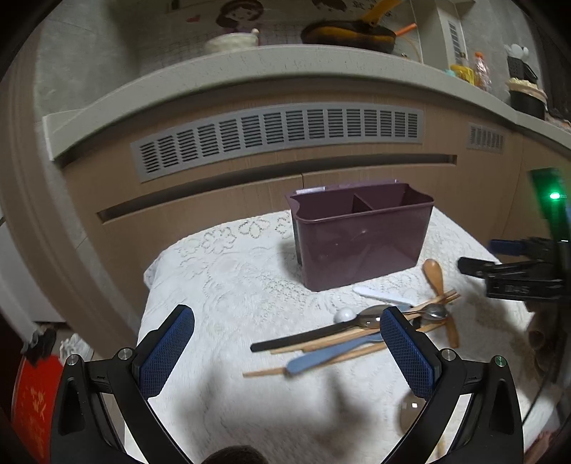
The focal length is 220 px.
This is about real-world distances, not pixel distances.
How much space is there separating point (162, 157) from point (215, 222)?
16.5 cm

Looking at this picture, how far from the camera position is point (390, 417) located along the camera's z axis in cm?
13.4

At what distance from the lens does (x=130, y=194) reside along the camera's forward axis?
0.339 metres

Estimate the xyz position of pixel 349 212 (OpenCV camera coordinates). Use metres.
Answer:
(0.090, -0.041, 0.302)

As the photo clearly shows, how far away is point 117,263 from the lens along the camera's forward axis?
40.7 centimetres

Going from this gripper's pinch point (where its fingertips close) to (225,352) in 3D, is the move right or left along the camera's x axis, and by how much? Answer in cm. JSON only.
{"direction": "left", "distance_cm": 6.8}

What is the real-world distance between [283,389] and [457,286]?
271 millimetres

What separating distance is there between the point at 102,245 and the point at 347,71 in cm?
61.2

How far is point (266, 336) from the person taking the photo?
23.1 cm

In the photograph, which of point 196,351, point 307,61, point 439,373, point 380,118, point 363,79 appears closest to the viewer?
point 439,373

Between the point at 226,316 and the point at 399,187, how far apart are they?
0.304 m

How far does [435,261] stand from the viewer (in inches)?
10.78

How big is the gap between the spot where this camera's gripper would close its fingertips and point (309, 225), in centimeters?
10.9

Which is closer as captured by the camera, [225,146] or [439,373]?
[439,373]

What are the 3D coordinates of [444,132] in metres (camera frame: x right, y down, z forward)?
(0.388, -0.266, 0.386)

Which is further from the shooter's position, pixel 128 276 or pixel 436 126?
pixel 128 276

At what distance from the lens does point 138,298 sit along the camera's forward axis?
0.475m

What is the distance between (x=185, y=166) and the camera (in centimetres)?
34.0

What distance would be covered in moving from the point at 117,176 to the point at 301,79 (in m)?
0.379

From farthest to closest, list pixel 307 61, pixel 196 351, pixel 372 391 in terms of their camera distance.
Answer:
1. pixel 307 61
2. pixel 196 351
3. pixel 372 391

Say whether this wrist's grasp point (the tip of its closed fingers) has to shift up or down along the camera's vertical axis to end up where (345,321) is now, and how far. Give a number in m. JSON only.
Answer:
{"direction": "down", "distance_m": 0.054}

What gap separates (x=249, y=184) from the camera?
39.1 cm

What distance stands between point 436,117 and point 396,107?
12.9 cm

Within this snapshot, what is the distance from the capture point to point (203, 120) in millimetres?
306

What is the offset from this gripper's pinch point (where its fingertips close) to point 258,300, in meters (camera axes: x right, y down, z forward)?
(-0.036, 0.041, 0.144)

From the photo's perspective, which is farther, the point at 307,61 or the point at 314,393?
the point at 307,61

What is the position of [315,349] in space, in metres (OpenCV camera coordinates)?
(0.029, 0.110, 0.205)
